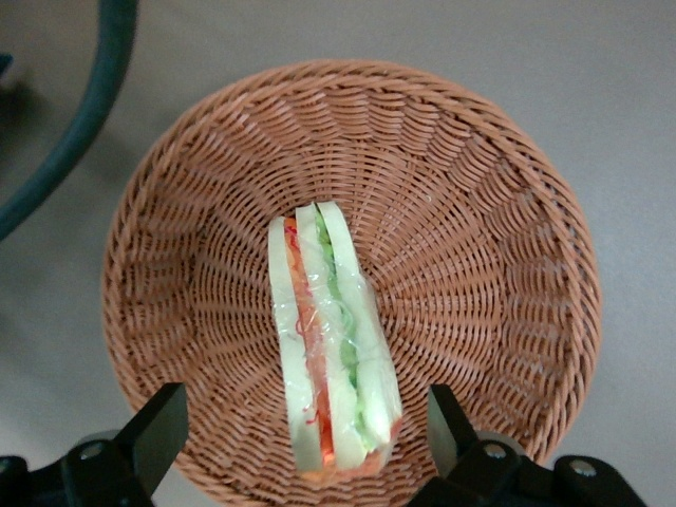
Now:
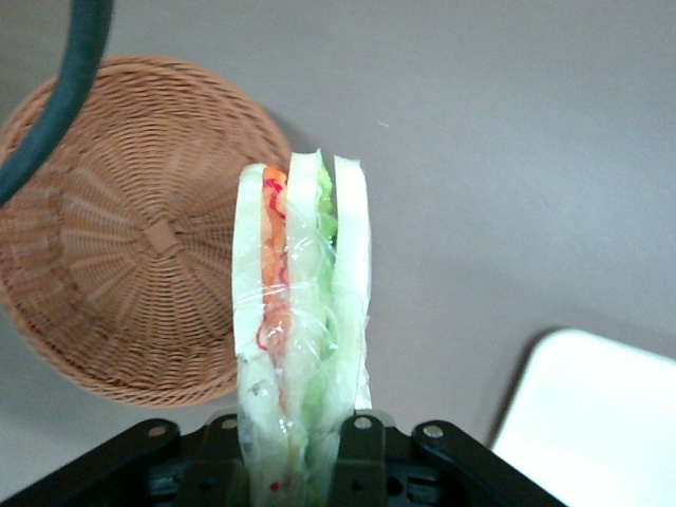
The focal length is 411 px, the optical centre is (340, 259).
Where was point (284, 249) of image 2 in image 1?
moved
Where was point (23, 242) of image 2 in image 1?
[154, 268]
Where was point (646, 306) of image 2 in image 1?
out of view
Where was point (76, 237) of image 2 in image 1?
[218, 271]
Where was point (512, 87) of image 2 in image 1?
out of view
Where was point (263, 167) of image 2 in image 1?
moved
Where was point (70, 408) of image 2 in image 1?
hidden
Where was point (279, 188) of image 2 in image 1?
moved
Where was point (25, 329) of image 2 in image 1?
[134, 388]
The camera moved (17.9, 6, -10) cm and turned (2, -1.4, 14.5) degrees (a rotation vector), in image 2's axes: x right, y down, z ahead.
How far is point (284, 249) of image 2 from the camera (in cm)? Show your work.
Same point in image 1: it moved, so can't triangulate
Depth by eye ≈ 14.6 cm
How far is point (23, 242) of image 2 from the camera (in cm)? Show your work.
Same point in image 1: (154, 268)
Lens distortion: small
With the camera's turn undone = (154, 268) rotated by (-2, 1.4, -14.5) degrees = (175, 327)
Parallax in x = 175 - 23 = 152 px
Pixels from centre = 175 - 340 = -165 px
Depth = (focal length × move right - pixels from centre × move ahead) / parallax = (411 × 17.9 - (-165) × (-10)) / 152 = (7356.9 - 1650) / 152 = 5706.9 / 152 = 37.5 cm
